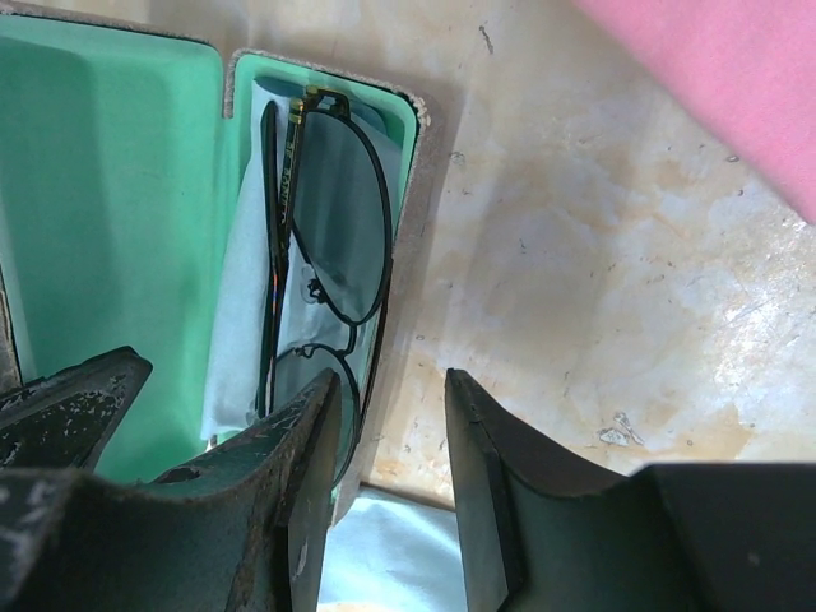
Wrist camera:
Does the pink cloth @ (735, 60) lie left or right of the jaws? Answer in a sentence.
=> The lateral correction needed for the pink cloth @ (735, 60) is to the right.
remaining TCP advance to the pink cloth @ (735, 60)? In cm, please. Answer in a sentence.
=> Along where the gripper points, the separation between its tips and the pink cloth @ (735, 60) is 1.6cm.
How far should you strafe to line up with the light-blue cloth @ (392, 557)? In cm, please. Answer in a sentence.
=> Seen from the wrist camera, the light-blue cloth @ (392, 557) is offset from the fingertips by 0.3cm to the left.
